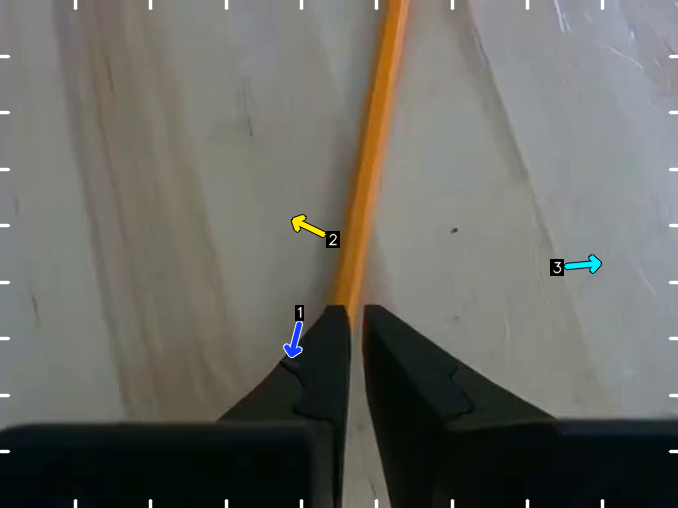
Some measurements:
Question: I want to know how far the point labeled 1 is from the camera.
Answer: 7.8 centimeters.

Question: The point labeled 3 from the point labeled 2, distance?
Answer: 8.2 centimeters.

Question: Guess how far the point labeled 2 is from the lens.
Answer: 12.0 centimeters.

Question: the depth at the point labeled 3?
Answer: 12.5 centimeters.

